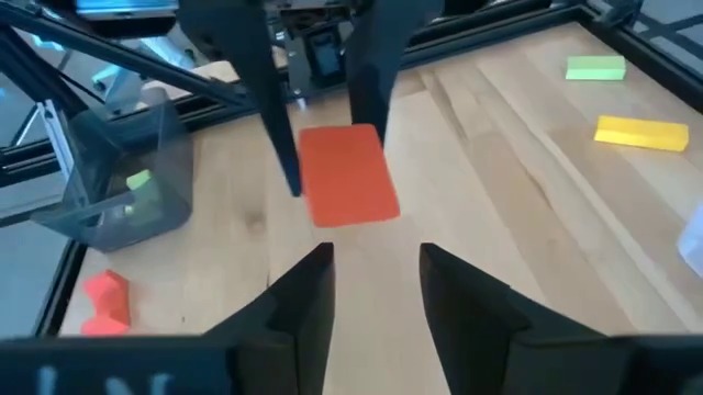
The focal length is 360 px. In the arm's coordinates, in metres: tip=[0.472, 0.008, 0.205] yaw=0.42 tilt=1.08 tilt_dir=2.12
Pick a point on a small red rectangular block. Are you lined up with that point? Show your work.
Small red rectangular block: pixel (347, 184)
Going straight down, the gripper lands: below the picture
Gap right in the picture: about -0.010 m
Gap up in the picture: about 0.026 m
Picture right, in the arm's axes = (cos(yaw), sin(yaw)) = (cos(0.42), sin(0.42)) = (0.913, 0.408)
Picture up, in the arm's axes = (-sin(yaw), cos(yaw)) = (-0.408, 0.913)
Move = gap right * picture right + gap up * picture up = -0.010 * (0.913, 0.408) + 0.026 * (-0.408, 0.913) = (-0.020, 0.020) m
Goal = tip + move = (0.472, 0.008) + (-0.020, 0.020) = (0.452, 0.028) m
Distance to move = sqrt((-0.020)^2 + 0.020^2) = 0.028 m
Lined up (within 0.02 m)? 0.028 >= 0.02, so no
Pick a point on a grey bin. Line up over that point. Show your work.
Grey bin: pixel (111, 214)
Going straight down, the gripper lands: below the picture
Gap right in the picture: about -0.302 m
Gap up in the picture: about 0.171 m
Picture right, in the arm's axes = (cos(yaw), sin(yaw)) = (cos(0.42), sin(0.42)) = (0.913, 0.408)
Picture up, in the arm's axes = (-sin(yaw), cos(yaw)) = (-0.408, 0.913)
Move = gap right * picture right + gap up * picture up = -0.302 * (0.913, 0.408) + 0.171 * (-0.408, 0.913) = (-0.345, 0.033) m
Goal = tip + move = (0.472, 0.008) + (-0.345, 0.033) = (0.127, 0.041) m
Distance to move = sqrt((-0.345)^2 + 0.033^2) = 0.347 m
Lined up before moving (within 0.02 m)? 0.347 >= 0.02, so no
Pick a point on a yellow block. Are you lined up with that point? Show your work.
Yellow block: pixel (621, 131)
Going straight down, the gripper lands: below the picture
Gap right in the picture: about 0.227 m
Gap up in the picture: about 0.229 m
Picture right, in the arm's axes = (cos(yaw), sin(yaw)) = (cos(0.42), sin(0.42)) = (0.913, 0.408)
Picture up, in the arm's axes = (-sin(yaw), cos(yaw)) = (-0.408, 0.913)
Move = gap right * picture right + gap up * picture up = 0.227 * (0.913, 0.408) + 0.229 * (-0.408, 0.913) = (0.114, 0.302) m
Goal = tip + move = (0.472, 0.008) + (0.114, 0.302) = (0.586, 0.310) m
Distance to move = sqrt(0.114^2 + 0.302^2) = 0.323 m
Lined up (within 0.02 m)? 0.323 >= 0.02, so no
